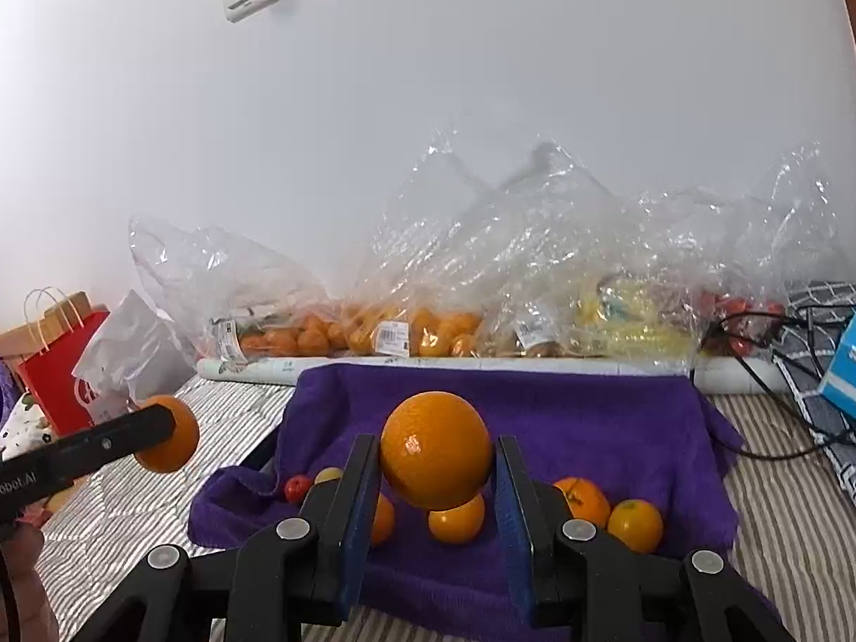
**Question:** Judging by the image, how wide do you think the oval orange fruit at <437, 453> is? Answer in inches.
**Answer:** Best guess: 1.2in.

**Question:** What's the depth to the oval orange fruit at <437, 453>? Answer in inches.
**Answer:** Estimated at 4.2in.

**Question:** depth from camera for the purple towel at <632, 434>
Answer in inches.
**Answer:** Roughly 11.9in.

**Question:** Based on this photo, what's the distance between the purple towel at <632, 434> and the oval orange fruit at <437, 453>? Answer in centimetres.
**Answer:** It comes to 25.1cm.

